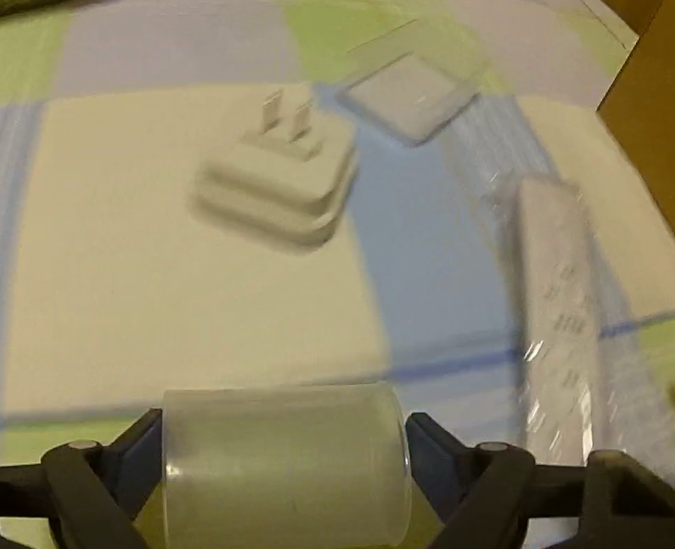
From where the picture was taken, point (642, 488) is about 0.078 metres away.
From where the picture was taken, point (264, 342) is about 0.192 metres away.
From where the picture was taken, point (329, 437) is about 0.129 metres away.
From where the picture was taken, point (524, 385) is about 0.201 metres away.
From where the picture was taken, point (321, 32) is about 0.318 metres away.
